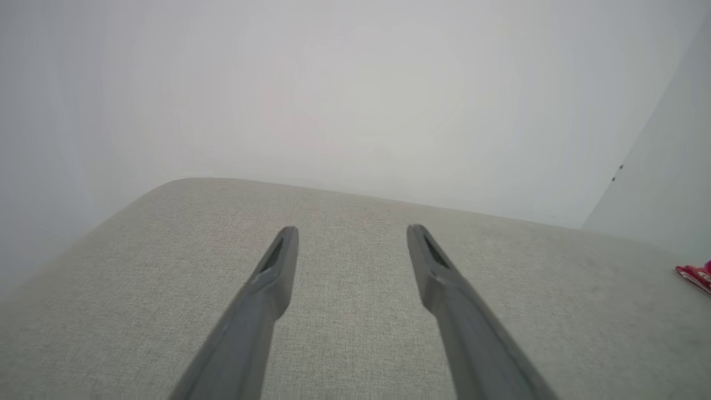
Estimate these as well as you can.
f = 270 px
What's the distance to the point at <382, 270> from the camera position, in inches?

12.6

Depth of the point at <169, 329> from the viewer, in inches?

8.9

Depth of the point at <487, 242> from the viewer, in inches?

16.2

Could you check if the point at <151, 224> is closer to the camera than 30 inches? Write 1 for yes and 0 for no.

1

